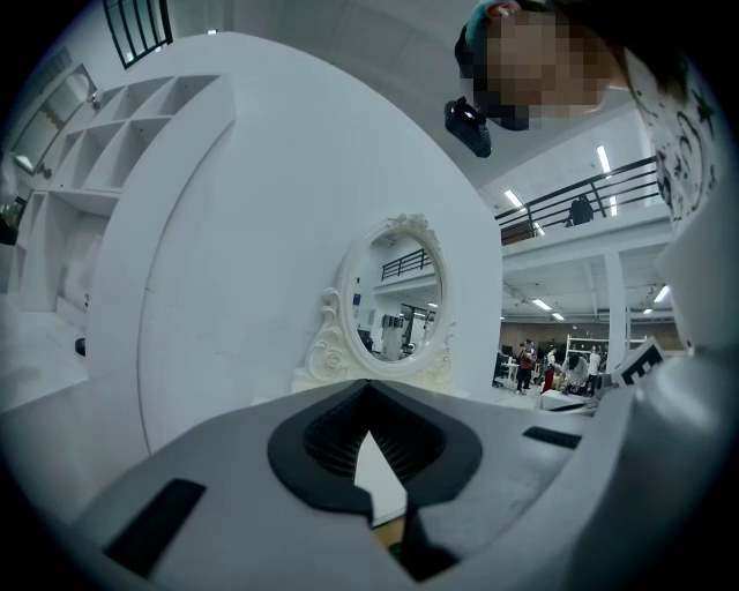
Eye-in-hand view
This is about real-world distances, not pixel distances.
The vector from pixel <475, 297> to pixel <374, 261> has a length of 67.0 cm.
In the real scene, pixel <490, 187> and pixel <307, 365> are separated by 595.5 cm, point to point.
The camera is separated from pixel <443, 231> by 88.1 cm.
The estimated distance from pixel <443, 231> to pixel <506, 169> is 450.5 cm.
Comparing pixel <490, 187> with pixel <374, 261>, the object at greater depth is pixel <490, 187>.
